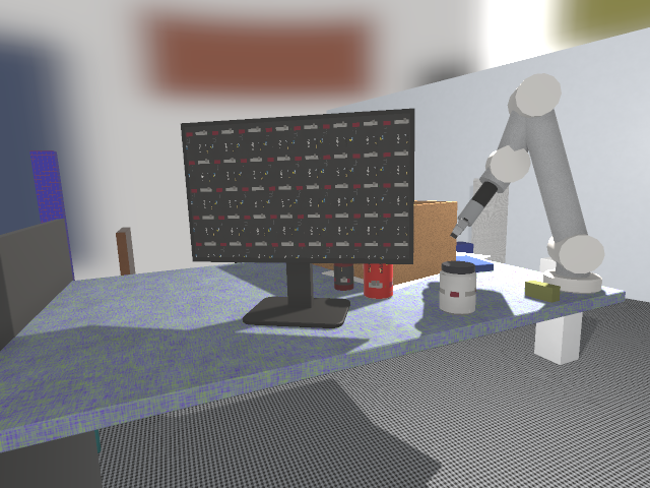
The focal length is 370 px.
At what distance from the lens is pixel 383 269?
900 millimetres

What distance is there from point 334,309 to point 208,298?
35.7cm

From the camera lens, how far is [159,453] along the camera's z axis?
1710mm

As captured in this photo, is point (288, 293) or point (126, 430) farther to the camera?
point (126, 430)

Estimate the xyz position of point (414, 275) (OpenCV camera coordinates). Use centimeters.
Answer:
(26.4, 9.1, 108.6)

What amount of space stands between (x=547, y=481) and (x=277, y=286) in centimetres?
139.7

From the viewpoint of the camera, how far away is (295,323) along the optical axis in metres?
0.76

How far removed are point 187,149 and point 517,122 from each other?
0.81 metres

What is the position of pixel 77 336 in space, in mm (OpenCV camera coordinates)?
(-499, 185, 746)

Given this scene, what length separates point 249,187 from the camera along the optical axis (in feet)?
2.66

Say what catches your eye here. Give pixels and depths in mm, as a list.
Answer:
- bottle (343, 277): 999 mm
- can (378, 282): 904 mm
- jar (457, 288): 782 mm
- block (542, 291): 877 mm

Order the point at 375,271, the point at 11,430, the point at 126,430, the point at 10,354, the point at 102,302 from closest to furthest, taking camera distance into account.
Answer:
the point at 11,430, the point at 10,354, the point at 375,271, the point at 102,302, the point at 126,430

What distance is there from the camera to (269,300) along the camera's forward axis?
0.91 m

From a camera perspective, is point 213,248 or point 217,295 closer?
point 213,248

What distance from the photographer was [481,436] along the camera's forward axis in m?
1.76

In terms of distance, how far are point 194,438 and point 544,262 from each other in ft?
7.65

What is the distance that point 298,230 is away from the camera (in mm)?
807

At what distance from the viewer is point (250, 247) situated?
834 millimetres
